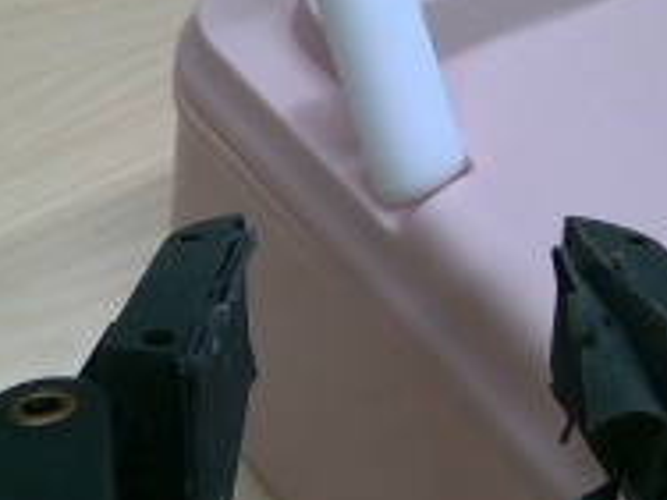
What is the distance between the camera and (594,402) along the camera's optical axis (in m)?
0.082

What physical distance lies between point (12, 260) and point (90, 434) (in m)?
0.244

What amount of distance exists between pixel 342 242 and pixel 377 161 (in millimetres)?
23

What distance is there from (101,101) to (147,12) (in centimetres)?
7.5

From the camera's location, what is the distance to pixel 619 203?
16.0 cm

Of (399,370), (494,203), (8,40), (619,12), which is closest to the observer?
(494,203)

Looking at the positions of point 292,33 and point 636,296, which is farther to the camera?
point 292,33

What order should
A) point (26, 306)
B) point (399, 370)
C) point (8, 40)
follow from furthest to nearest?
point (8, 40)
point (26, 306)
point (399, 370)

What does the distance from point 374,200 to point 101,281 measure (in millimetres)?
170

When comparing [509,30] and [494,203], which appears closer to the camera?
[494,203]

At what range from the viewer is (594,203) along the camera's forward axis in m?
0.156

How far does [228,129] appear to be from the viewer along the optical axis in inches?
6.93

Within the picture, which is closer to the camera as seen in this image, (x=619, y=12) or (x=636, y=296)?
(x=636, y=296)

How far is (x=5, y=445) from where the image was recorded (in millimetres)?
67

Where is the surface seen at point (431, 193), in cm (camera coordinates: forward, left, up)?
(14.5, -1.8, 1.1)

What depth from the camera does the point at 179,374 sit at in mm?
74

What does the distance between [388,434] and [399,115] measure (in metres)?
0.083

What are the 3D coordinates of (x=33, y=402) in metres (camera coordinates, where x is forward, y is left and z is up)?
(0.073, 0.028, -0.014)

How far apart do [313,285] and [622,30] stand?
104mm

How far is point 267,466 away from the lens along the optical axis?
0.243 metres

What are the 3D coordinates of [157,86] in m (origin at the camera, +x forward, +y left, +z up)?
(0.367, 0.084, 0.078)

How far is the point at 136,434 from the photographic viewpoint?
7.6 centimetres

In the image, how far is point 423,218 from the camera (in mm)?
144
